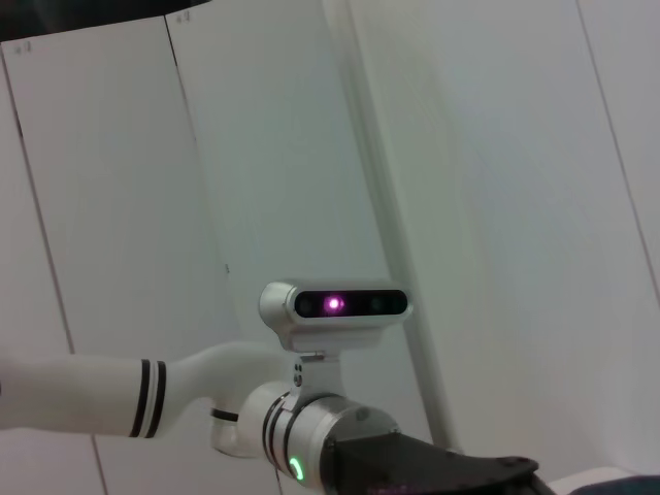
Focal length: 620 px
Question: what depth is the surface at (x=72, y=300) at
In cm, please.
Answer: 132.0cm.

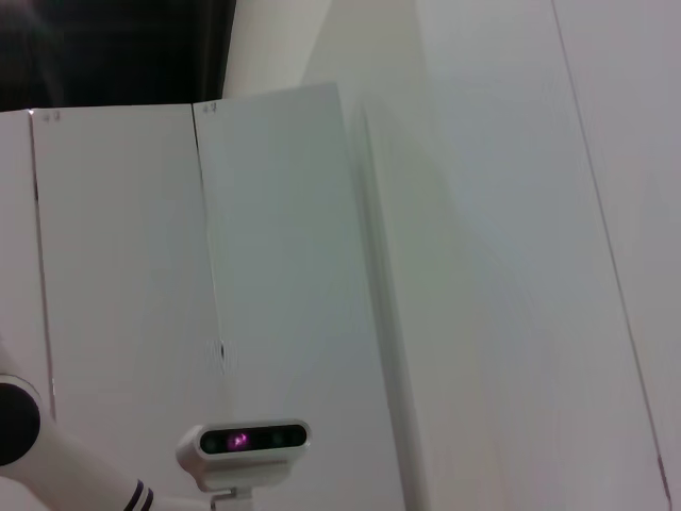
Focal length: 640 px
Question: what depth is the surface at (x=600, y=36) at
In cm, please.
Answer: 72.5cm.

